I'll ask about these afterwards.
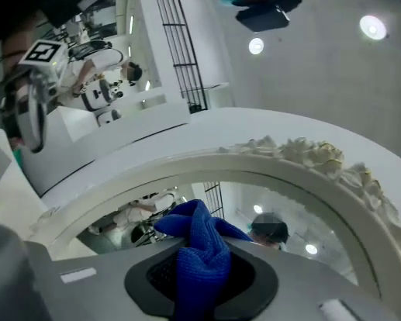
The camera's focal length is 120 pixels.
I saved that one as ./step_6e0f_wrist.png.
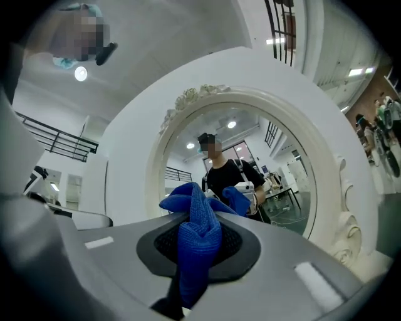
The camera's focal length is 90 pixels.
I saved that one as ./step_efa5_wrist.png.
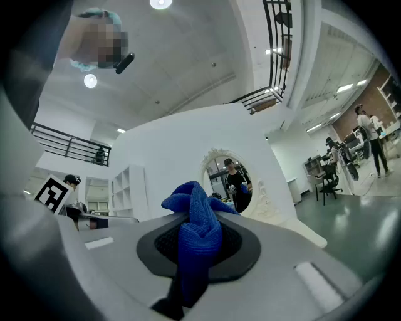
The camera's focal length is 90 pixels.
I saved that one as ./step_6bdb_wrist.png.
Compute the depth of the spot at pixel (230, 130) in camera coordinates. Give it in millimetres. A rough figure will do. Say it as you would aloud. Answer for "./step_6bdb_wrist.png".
nine hundred fifteen millimetres

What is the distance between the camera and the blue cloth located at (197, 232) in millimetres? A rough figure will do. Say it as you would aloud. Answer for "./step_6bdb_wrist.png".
sixty-five millimetres

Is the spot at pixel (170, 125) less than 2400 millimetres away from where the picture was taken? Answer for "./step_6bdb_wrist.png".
yes

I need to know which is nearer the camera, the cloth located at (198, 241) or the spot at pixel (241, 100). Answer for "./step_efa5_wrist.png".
the cloth located at (198, 241)

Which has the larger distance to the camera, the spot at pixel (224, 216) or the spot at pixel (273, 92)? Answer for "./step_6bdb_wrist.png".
the spot at pixel (273, 92)

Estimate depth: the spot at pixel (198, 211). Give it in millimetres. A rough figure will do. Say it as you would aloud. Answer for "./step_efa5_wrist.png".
eighty-five millimetres

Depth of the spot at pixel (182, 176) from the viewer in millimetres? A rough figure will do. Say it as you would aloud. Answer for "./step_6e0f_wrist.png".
two hundred fifty-nine millimetres

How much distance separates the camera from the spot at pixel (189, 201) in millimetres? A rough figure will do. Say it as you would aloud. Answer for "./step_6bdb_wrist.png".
ninety-eight millimetres

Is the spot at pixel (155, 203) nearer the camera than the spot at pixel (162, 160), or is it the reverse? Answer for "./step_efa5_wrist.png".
the spot at pixel (155, 203)

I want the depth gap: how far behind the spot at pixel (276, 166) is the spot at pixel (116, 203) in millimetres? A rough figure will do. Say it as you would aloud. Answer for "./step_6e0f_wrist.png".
seventy-eight millimetres

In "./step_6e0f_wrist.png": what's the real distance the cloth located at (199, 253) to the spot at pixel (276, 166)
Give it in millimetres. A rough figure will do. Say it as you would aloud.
one hundred sixty-eight millimetres

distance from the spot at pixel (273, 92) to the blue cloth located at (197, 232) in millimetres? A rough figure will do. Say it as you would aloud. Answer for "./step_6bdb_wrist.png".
three thousand eight hundred twenty-one millimetres

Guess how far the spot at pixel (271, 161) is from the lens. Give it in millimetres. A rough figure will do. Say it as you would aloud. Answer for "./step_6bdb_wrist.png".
six hundred ninety-five millimetres

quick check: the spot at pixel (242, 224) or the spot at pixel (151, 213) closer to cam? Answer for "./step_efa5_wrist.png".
the spot at pixel (242, 224)

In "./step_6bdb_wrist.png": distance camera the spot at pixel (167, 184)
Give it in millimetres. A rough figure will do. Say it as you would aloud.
one thousand one hundred fifteen millimetres

